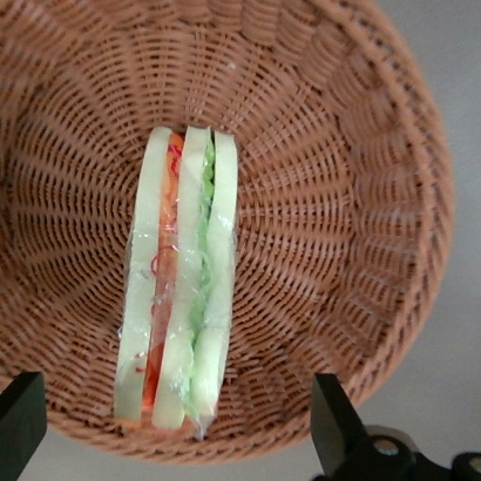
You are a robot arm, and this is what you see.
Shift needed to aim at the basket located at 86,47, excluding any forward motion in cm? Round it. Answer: left by 6, up by 14
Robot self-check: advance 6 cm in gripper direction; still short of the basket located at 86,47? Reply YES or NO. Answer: YES
